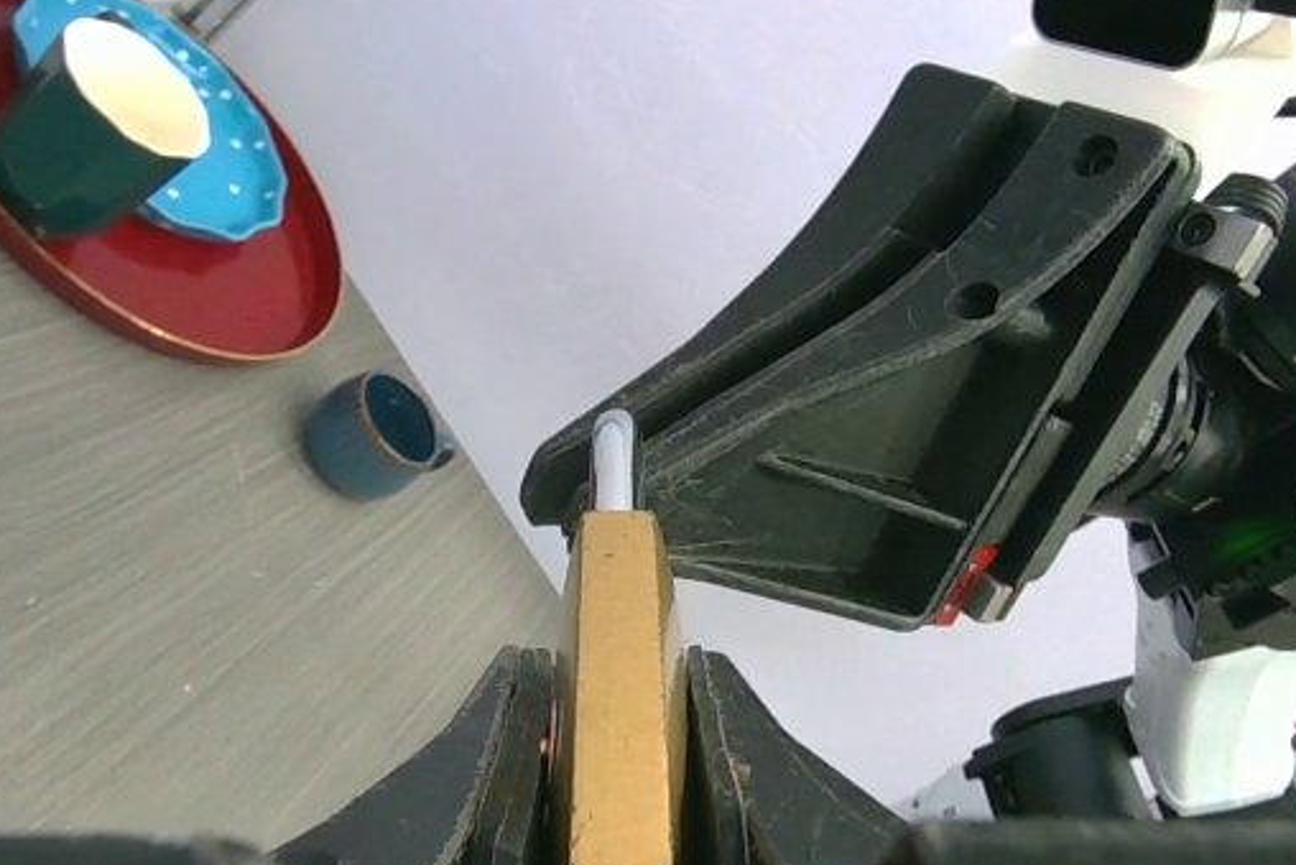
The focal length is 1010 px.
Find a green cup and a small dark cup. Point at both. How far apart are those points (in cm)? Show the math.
Green cup: pixel (103, 126), depth ≈ 51.7 cm
Small dark cup: pixel (373, 437), depth ≈ 67.9 cm
Gap in the image plane ≈ 17.7 cm
Depth gap = 67.9 - 51.7 = 16.2 cm
Total distance = √(gap in the image plane² + depth gap²) = √(17.7² + 16.2²) = 24.0 cm
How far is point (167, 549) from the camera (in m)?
0.58
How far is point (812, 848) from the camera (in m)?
0.08
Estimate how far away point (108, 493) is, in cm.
55.8
